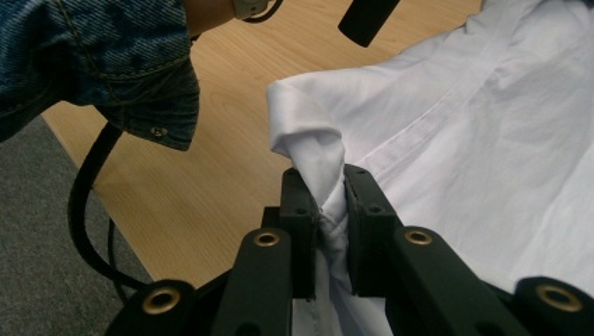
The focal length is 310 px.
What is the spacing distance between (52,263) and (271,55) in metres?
0.873

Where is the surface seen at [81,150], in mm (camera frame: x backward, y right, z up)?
(-242, -171, 15)

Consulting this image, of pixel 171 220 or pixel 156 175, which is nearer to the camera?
pixel 171 220

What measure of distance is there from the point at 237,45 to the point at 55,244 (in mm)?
857

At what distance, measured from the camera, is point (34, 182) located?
0.965 m

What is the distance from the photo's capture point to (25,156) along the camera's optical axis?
3.375 ft

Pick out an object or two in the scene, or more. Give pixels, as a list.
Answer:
- denim sleeve (97, 62)

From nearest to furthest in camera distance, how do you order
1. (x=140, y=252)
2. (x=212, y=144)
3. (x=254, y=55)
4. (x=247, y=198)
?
(x=140, y=252), (x=247, y=198), (x=212, y=144), (x=254, y=55)

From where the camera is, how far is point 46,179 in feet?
3.192

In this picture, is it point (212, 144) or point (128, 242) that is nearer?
point (128, 242)

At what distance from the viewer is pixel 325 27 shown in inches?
15.14

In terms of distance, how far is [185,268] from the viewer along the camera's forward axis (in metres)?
0.188

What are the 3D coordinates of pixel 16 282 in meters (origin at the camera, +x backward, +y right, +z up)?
(-0.780, -0.720, -0.292)

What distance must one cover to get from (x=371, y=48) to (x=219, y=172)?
24.1cm

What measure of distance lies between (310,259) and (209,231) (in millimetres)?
141

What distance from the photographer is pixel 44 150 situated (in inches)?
41.19

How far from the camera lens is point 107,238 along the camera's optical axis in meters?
0.884

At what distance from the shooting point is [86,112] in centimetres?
26.8
